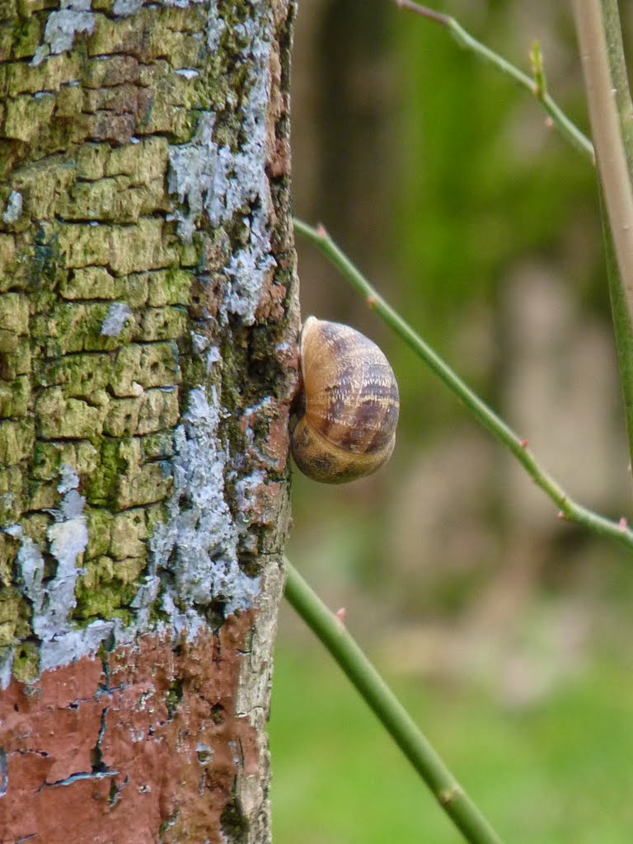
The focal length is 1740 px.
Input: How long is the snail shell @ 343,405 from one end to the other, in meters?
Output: I make the snail shell @ 343,405 about 0.030 m.
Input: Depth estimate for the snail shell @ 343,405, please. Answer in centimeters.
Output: Estimated at 33.4 cm.
